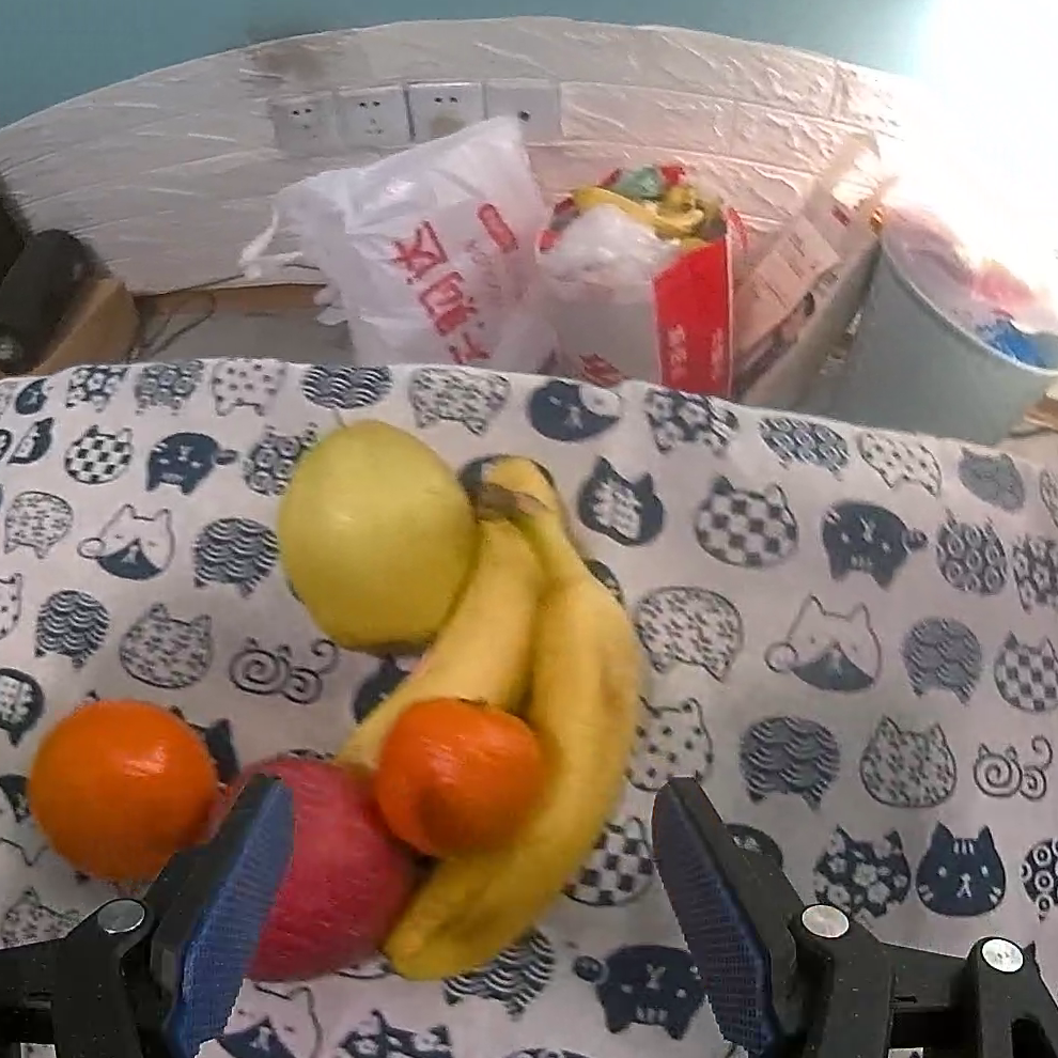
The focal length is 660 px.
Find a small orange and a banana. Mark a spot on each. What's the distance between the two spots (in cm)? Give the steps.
Small orange: pixel (460, 773), depth ≈ 17.3 cm
Banana: pixel (478, 657), depth ≈ 21.9 cm
Difference in the image plane ≈ 2.9 cm
Depth difference = 21.9 − 17.3 = 4.6 cm
Total distance = √(difference in the image plane² + depth difference²) = √(2.9² + 4.6²) = 5.4 cm
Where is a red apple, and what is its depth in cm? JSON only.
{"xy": [347, 884], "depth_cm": 16.9}
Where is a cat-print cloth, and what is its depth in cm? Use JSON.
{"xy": [887, 638], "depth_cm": 23.0}
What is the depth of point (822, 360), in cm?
63.0
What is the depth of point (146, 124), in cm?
59.7
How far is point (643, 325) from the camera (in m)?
0.529
